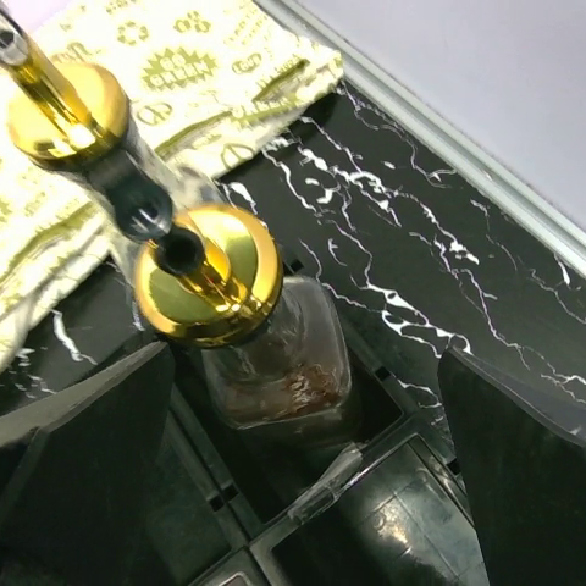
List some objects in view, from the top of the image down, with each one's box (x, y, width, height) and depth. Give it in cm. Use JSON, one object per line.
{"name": "glass bottle with gold cap", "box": [134, 205, 224, 238], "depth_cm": 16.1}
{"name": "black plastic tray", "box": [133, 320, 350, 266], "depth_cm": 27.1}

